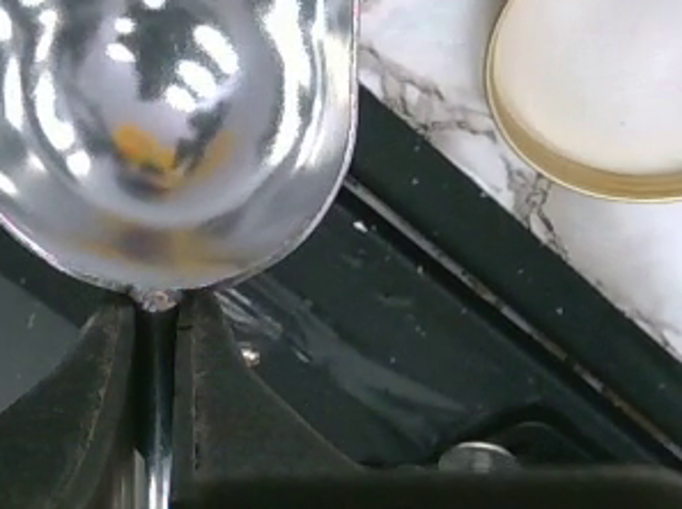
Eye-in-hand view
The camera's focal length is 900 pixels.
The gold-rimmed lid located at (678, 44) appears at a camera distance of 241 mm.
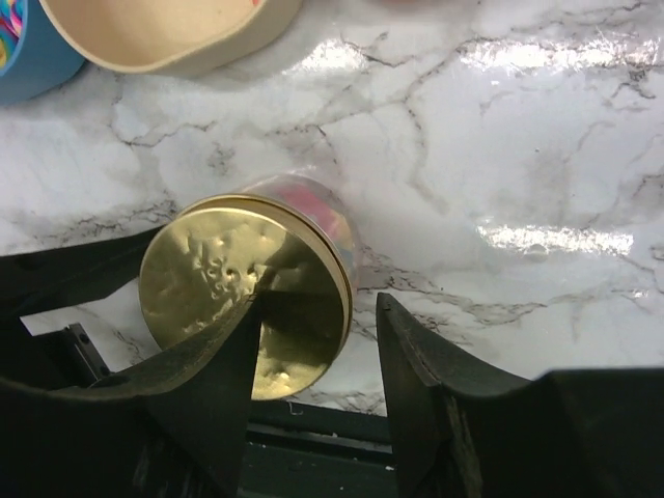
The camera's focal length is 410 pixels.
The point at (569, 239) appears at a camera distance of 188 mm.
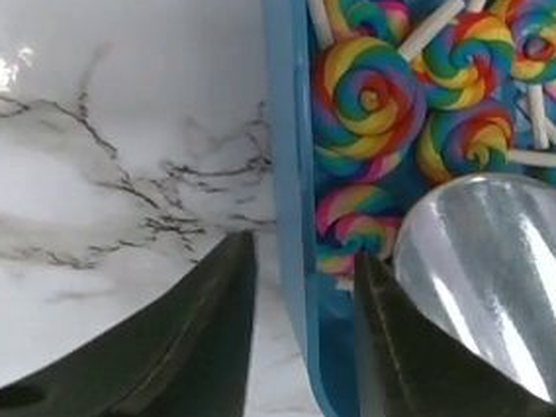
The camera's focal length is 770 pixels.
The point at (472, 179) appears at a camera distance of 175 mm.
